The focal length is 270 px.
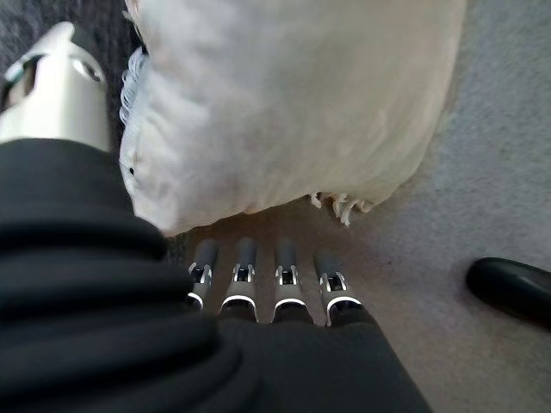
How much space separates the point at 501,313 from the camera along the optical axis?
1.156 feet

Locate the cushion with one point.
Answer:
(283,103)

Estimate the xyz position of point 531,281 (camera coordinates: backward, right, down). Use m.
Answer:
(-0.319, 0.317, 0.105)

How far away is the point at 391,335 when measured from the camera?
0.417m

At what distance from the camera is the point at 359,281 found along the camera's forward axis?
1.392 ft

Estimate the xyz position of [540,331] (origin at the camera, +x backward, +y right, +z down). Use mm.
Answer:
(-338, 348, 173)

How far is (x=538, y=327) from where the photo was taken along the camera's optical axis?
1.113ft

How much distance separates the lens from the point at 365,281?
1.385 feet

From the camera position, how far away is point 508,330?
0.350m

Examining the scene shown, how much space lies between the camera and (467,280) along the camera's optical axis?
364 millimetres

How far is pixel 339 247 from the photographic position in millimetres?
423
